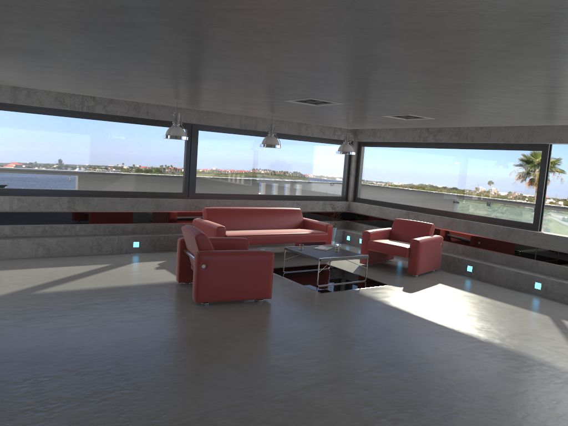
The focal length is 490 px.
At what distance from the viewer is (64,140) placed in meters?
8.52

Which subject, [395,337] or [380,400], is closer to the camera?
[380,400]

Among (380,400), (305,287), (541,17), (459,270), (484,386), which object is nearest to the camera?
(541,17)

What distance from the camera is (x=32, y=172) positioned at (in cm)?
830

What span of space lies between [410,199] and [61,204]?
7037 mm

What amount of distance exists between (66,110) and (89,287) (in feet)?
11.4

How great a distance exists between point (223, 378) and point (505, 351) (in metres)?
3.09

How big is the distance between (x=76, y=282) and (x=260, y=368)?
3581 millimetres

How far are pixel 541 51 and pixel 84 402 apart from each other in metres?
3.91

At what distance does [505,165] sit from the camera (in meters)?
9.01

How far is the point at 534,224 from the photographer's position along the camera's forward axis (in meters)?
8.50

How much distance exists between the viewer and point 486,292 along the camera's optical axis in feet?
25.9

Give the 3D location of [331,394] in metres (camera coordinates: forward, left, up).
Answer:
(4.01, -0.39, -1.48)

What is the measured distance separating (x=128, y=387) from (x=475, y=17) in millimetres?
3509

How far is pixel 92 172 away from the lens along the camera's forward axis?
8.85 meters

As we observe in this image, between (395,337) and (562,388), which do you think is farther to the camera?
(395,337)

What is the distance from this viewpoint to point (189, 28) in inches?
121

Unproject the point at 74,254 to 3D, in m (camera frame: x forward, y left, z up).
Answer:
(8.41, 3.58, -0.71)

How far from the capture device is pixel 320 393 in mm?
4005

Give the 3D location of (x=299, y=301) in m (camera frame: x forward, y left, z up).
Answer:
(6.61, -0.21, -1.19)

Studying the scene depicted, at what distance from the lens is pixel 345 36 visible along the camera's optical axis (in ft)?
9.91

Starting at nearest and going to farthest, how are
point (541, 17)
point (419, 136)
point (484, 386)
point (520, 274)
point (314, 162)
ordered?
point (541, 17) → point (484, 386) → point (520, 274) → point (419, 136) → point (314, 162)

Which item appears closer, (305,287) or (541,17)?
(541,17)
